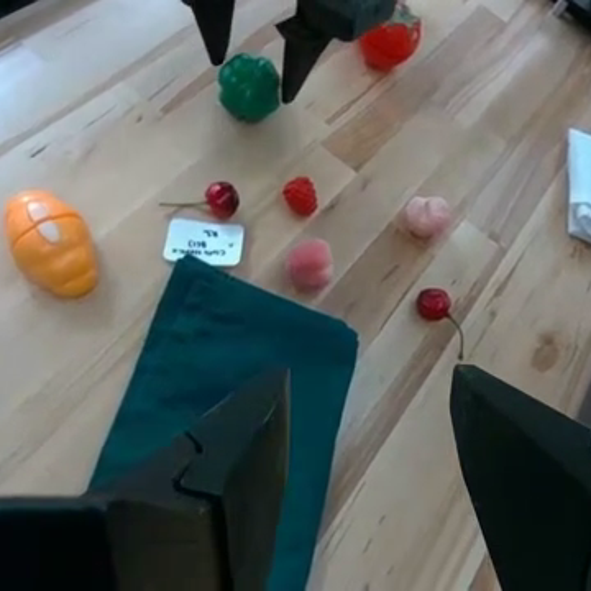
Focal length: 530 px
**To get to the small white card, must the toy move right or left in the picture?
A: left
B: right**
B

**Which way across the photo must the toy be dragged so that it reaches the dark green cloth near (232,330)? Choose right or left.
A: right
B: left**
A

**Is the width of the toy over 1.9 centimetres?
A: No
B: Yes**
B

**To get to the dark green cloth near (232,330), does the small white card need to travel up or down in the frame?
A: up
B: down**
B

